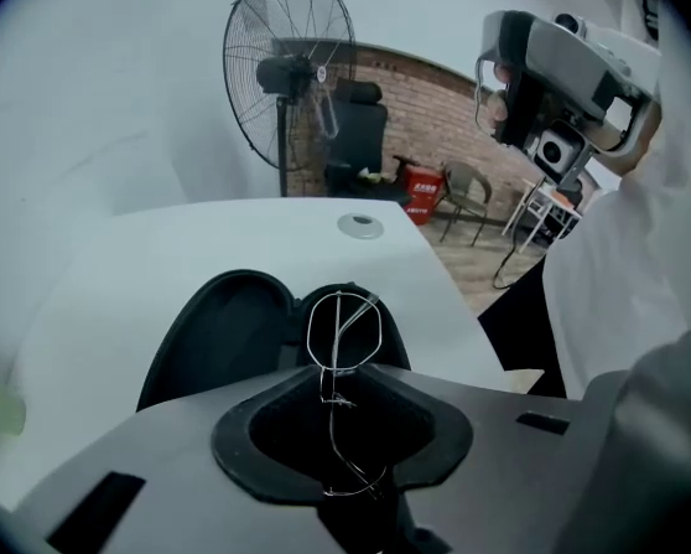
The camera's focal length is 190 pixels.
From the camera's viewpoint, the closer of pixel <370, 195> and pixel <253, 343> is pixel <253, 343>.
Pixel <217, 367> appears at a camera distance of 13.3 centimetres.
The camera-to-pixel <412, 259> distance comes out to 23.9 centimetres.
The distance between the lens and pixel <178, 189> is 44.9 centimetres.
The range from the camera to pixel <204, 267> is 18.8 centimetres.
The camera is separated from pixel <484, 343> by 16.6 centimetres.
